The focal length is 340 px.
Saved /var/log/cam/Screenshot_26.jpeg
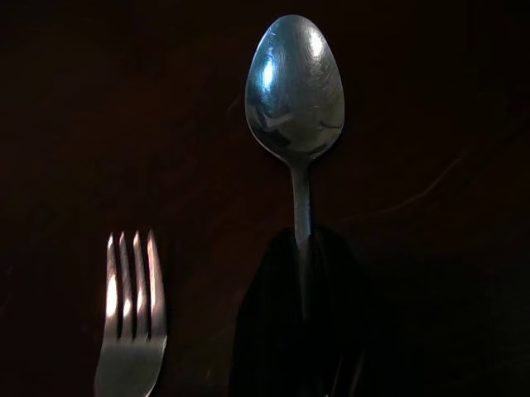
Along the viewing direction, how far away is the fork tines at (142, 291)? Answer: around 11.4 centimetres
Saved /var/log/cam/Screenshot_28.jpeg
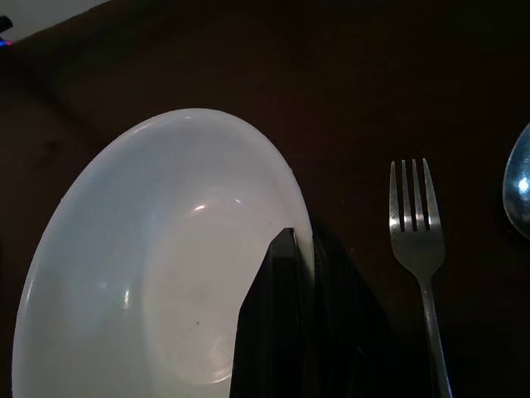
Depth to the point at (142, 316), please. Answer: around 15.5 centimetres
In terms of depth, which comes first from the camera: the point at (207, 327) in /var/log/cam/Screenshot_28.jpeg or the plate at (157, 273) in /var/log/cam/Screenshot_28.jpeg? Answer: the point at (207, 327) in /var/log/cam/Screenshot_28.jpeg
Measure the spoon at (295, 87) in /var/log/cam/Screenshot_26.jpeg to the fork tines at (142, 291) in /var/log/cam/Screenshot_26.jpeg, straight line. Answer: around 8.9 centimetres
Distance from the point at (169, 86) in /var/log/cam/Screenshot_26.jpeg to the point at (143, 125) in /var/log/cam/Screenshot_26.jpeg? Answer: around 2.3 centimetres
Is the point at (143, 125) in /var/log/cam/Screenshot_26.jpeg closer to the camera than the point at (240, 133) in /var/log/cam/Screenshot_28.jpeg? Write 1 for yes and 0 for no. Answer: 0
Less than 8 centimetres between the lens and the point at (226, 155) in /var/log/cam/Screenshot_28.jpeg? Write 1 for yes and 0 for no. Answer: 0
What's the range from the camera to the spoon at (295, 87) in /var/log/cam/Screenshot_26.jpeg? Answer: around 11.4 centimetres
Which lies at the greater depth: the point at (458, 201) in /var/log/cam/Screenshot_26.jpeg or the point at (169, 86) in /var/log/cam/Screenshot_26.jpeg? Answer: the point at (169, 86) in /var/log/cam/Screenshot_26.jpeg
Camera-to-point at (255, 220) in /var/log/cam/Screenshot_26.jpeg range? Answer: around 11.9 centimetres
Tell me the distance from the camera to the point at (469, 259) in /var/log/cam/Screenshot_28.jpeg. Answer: around 15.3 centimetres
